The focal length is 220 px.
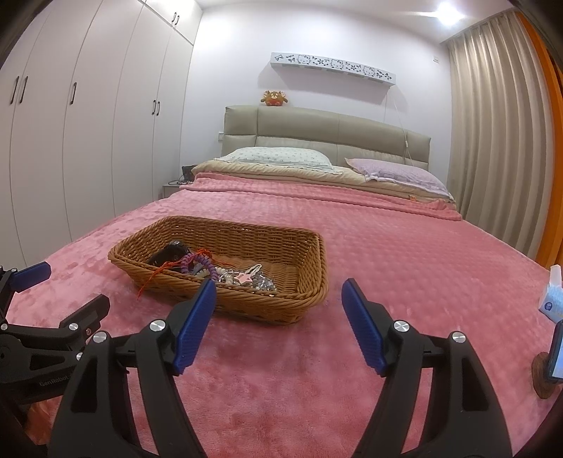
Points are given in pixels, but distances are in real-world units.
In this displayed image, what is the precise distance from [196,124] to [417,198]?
1.993 metres

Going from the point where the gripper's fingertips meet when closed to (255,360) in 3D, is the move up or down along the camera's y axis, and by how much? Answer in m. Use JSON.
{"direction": "down", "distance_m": 0.091}

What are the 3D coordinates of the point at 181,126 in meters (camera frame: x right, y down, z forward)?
(-0.984, -1.014, 1.819)

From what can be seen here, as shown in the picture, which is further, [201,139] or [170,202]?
[201,139]

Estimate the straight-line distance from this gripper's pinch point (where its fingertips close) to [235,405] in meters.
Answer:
0.115

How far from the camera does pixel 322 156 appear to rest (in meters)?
1.281

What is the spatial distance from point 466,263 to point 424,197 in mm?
917

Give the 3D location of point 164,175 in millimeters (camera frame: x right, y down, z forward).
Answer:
(-1046, -485, 1722)

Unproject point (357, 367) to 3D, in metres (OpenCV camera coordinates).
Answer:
(0.077, 0.139, 0.176)

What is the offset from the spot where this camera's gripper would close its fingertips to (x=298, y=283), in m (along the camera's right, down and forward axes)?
(0.024, 0.042, 0.176)

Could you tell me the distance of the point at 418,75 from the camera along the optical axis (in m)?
1.508

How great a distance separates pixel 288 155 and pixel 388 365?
1.293 meters

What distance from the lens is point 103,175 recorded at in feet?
3.196

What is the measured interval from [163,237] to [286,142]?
59.32 inches

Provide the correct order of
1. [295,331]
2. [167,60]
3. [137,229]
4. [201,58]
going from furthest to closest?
[201,58], [167,60], [137,229], [295,331]

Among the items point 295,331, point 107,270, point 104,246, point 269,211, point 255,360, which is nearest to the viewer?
point 255,360

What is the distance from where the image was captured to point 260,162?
4.017 ft

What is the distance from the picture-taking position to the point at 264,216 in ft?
2.148

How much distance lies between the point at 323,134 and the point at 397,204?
0.899 m

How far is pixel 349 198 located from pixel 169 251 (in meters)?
0.911

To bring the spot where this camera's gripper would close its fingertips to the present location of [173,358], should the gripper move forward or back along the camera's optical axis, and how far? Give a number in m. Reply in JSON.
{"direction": "back", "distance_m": 0.072}

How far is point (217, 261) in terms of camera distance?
1.121ft

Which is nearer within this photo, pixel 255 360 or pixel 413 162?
pixel 255 360

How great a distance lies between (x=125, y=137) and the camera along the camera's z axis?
110.2 cm

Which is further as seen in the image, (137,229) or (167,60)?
(167,60)

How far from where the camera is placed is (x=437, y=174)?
1832mm

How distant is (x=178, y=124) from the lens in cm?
176.9
